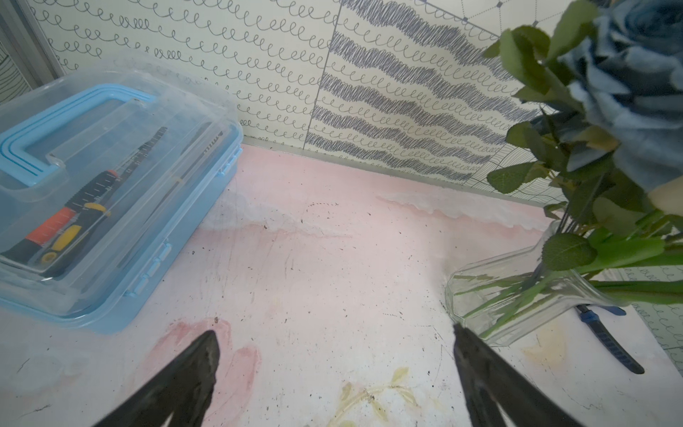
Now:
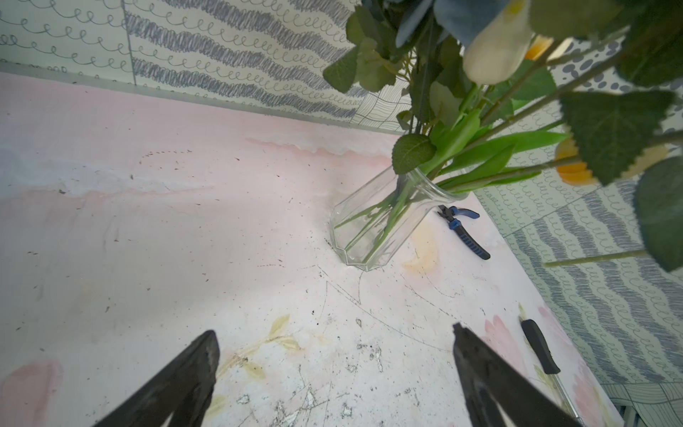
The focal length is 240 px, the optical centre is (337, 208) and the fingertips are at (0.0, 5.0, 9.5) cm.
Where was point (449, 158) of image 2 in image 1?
[615, 267]
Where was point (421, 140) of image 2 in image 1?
[578, 241]
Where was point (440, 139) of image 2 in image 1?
[603, 244]
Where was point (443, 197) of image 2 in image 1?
[599, 299]
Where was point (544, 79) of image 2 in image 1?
out of view
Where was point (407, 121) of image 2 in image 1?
[553, 211]
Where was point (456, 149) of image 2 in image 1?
[627, 262]
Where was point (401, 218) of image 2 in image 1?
[536, 305]
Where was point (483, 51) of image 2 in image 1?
[673, 193]
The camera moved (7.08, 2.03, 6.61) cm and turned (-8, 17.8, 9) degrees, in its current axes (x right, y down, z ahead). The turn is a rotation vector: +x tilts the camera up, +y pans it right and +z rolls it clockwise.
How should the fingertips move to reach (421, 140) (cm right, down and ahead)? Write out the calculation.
In image 1: (578, 241)
Lens distortion: small
Without the rotation = (578, 241) rotated by (8, -17.8, -9) degrees = (461, 179)
Parallax in x = 461 − 421 = 40 px
Pixels from centre = 461 − 337 = 124 px
Depth = (focal length × move right − pixels from centre × move ahead) / parallax = (240 × 7.08 − 124 × 6.61) / 40 = (1699.2 − 819.64) / 40 = 879.56 / 40 = 22.0 cm
Right of the camera ≈ 7.8 cm
Down from the camera ≈ -5.8 cm
Offset = (right, down, depth) − fingertips = (7.8, -5.8, 22.0) − (0.0, 5.0, 9.5) = (7.8, -10.8, 12.5) cm
Between the fingers? no
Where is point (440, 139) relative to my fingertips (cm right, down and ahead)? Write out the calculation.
In image 1: (603, 244)
Lens distortion: small, but non-square pixels can throw off triangulation
Depth by eye ≈ 20.8 cm
Right of the camera ≈ 9.0 cm
Down from the camera ≈ -5.6 cm
Offset = (right, down, depth) − fingertips = (9.0, -5.6, 20.8) − (0.0, 5.0, 9.5) = (9.0, -10.6, 11.3) cm
Between the fingers? no
